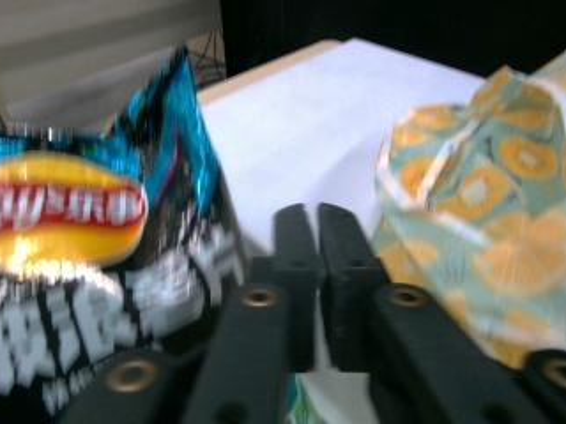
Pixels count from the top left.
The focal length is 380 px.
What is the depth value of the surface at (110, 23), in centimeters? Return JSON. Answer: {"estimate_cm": 140.1}
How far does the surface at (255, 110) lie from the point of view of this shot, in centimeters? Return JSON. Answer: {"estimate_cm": 44.0}
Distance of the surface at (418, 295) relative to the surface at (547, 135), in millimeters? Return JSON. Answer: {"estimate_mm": 311}
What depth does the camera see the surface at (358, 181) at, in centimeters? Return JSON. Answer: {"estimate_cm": 35.7}
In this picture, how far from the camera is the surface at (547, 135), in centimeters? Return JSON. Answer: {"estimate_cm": 30.9}
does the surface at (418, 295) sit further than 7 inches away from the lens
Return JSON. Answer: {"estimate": false}
